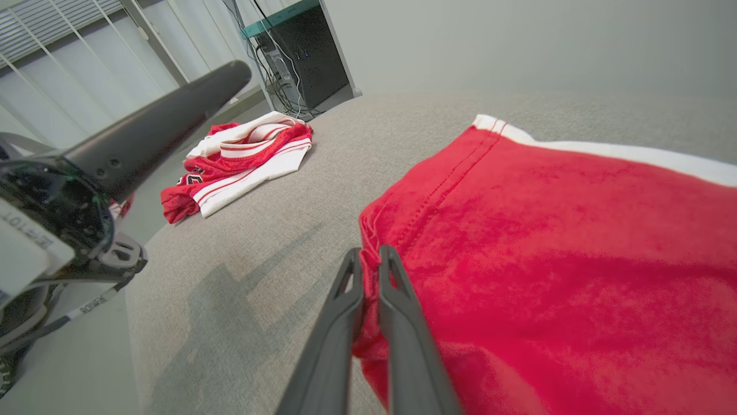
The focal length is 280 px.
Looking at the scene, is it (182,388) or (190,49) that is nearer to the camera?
(182,388)

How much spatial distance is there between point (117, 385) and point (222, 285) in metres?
0.11

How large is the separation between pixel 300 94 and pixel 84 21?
147.6 centimetres

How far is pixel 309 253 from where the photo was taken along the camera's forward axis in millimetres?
221

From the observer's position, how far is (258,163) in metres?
0.36

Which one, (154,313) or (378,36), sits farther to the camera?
(378,36)

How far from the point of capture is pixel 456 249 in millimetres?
112

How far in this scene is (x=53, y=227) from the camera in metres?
0.10

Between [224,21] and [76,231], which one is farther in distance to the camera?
[224,21]

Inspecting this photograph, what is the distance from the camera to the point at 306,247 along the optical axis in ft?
0.75

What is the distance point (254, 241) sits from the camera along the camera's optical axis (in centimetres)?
26.6

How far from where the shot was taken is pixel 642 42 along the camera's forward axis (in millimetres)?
403

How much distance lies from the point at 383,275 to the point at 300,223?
18.2cm

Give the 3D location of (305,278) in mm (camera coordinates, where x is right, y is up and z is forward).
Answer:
(-45, -35, 205)

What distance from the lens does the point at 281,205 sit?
0.29m

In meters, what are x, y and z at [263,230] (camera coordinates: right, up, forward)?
(-0.099, 0.000, 0.272)

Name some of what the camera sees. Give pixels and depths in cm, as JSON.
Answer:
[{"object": "jersey", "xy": [242, 162], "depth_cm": 35.4}]

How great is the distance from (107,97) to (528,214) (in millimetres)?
2691
